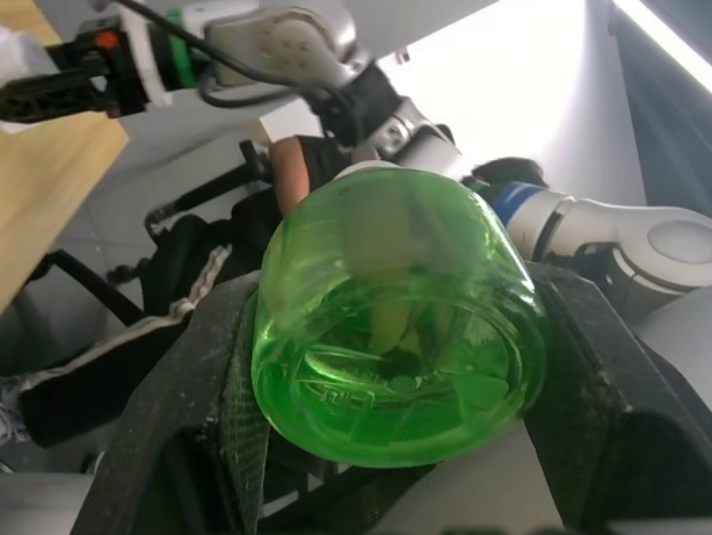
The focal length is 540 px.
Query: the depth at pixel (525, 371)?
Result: Around 7.5 centimeters.
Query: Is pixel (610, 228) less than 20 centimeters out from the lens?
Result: No.
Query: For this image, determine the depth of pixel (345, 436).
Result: Around 8.2 centimeters.
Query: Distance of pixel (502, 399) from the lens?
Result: Around 7.9 centimeters.
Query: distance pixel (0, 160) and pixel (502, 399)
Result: Around 42.1 centimeters.
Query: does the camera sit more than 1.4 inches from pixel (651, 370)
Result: Yes.
